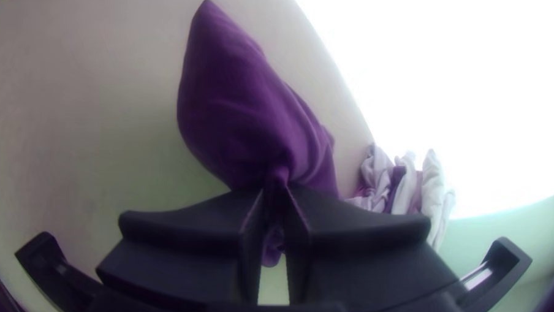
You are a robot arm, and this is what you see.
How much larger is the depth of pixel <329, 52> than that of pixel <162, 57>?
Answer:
9.5in.
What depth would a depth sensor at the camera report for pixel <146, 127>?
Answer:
7.6in.
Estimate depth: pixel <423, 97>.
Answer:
18.4in.
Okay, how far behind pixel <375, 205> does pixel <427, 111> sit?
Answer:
5.0in.
